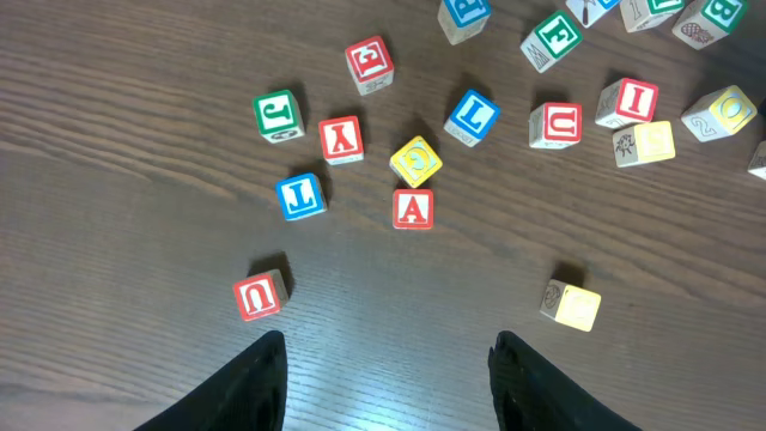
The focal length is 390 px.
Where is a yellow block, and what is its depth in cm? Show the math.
Position in the image: (415, 162)
Endpoints: (400, 175), (431, 149)
Size in the image = sqrt((431 - 400)^2 + (175 - 149)^2) = 40 px
Real size: about 3.1 cm
Depth = focal length * real size / size in the image = 390 * 3.1 / 40 = 30.2 cm
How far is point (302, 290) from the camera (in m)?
0.33
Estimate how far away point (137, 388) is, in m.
0.32
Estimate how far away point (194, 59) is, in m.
0.33
